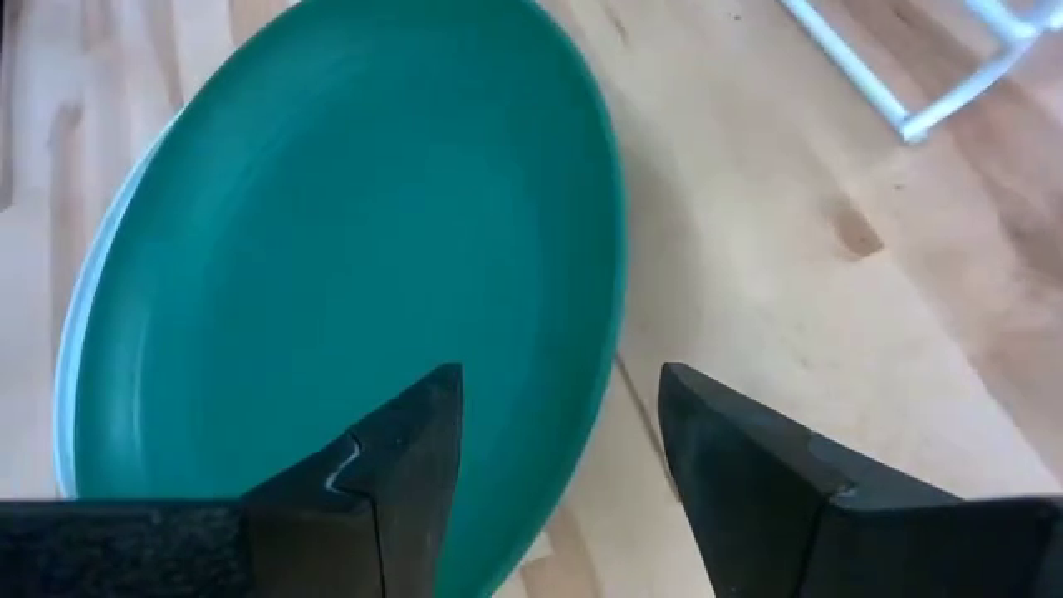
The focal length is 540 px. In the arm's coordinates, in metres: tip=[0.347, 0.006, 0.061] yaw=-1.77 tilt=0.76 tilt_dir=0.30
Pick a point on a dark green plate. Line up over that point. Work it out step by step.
Dark green plate: pixel (367, 233)
Where the gripper would land: (656, 413)
Offset right in the image: about -0.111 m
Offset up in the image: about 0.075 m
Image right, in the arm's axes = (cos(yaw), sin(yaw)) = (cos(-1.77), sin(-1.77)) = (-0.198, -0.980)
Image up, in the arm's axes = (-sin(yaw), cos(yaw)) = (0.980, -0.198)
Move = offset right * image right + offset up * image up = -0.111 * (-0.198, -0.980) + 0.075 * (0.980, -0.198) = (0.095, 0.094) m
Target = tip + move = (0.347, 0.006) + (0.095, 0.094) = (0.442, 0.100) m
Length of the move = sqrt(0.095^2 + 0.094^2) = 0.134 m
Lined up before the move (within 0.02 m)? 0.134 >= 0.02, so no
